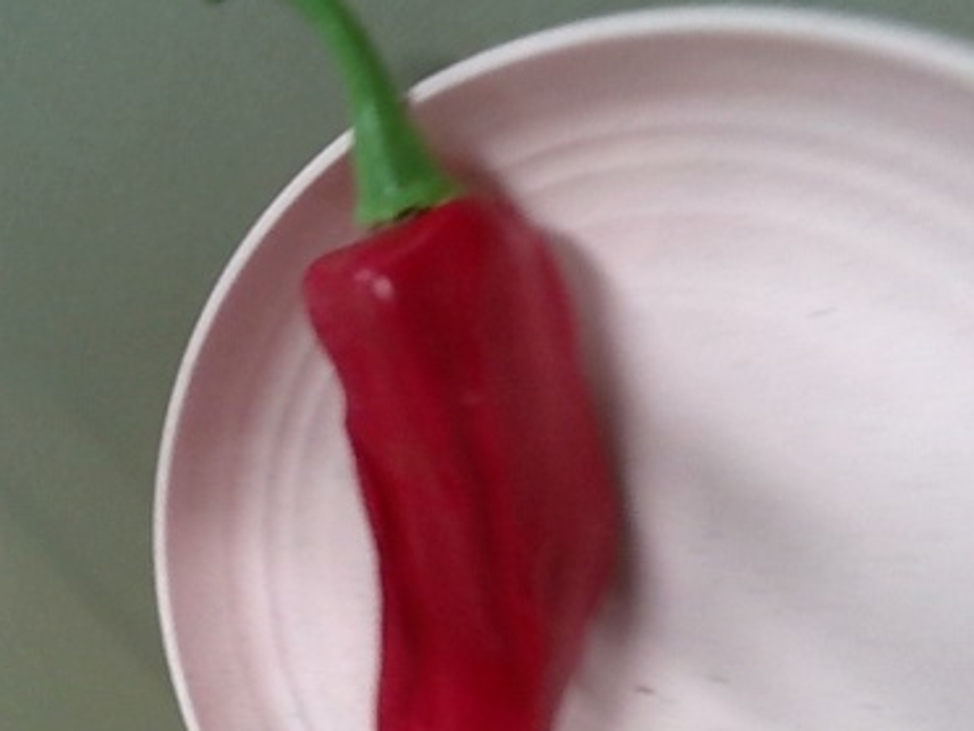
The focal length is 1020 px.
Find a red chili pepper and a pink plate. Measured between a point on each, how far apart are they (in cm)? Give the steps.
Red chili pepper: pixel (443, 318), depth ≈ 14.8 cm
Pink plate: pixel (901, 292), depth ≈ 15.0 cm
Offset across the image ≈ 6.8 cm
Depth offset = 15.0 − 14.8 = 0.2 cm
Distance = √(offset across the image² + depth offset²) = √(6.8² + 0.2²) = 6.8 cm
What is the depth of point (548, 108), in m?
0.16
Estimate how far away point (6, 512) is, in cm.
27.7
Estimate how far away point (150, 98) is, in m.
0.22
